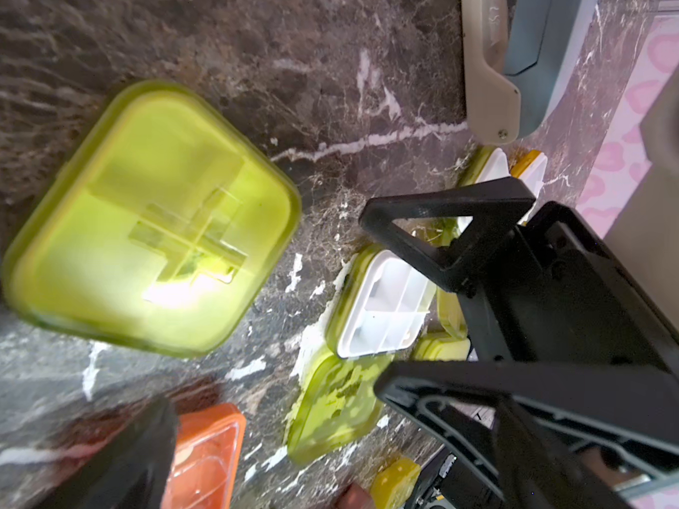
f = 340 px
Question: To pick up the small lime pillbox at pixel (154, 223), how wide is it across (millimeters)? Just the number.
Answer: 69

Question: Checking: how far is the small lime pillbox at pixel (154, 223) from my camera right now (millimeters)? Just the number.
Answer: 96

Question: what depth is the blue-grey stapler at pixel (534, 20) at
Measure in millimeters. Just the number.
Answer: 171

